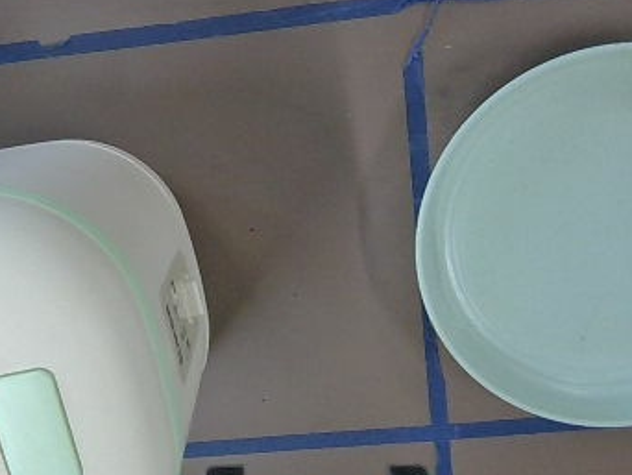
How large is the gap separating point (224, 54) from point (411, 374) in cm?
20.3

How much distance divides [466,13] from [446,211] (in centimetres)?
9.9

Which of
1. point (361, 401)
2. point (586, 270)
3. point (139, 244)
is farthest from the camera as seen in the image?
point (361, 401)

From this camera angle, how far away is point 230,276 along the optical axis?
1.536ft

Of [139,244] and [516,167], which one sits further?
[516,167]

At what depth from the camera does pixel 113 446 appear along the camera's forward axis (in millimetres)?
297

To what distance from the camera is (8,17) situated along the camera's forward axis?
42.8 cm

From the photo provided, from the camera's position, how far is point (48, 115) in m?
0.443

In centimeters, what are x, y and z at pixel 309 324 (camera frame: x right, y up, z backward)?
(-0.4, -4.8, -47.6)

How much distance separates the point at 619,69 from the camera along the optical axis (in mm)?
416

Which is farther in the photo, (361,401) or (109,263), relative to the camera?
(361,401)

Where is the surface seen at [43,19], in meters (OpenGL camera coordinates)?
(-0.140, 0.112, -0.429)

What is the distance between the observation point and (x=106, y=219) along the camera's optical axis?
0.323m

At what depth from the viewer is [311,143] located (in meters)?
0.446

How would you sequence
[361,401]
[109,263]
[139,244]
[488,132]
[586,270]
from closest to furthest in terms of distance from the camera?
[109,263] < [139,244] < [488,132] < [586,270] < [361,401]

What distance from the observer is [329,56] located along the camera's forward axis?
43.2cm

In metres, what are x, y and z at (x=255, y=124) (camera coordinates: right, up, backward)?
(-0.031, 0.059, -0.443)

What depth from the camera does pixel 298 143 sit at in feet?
1.462

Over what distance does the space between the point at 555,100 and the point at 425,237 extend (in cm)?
9.2

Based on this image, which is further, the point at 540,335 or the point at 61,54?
the point at 540,335

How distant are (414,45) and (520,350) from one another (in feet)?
0.562

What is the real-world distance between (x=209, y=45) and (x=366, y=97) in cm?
8.5

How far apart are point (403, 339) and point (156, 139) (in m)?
0.174
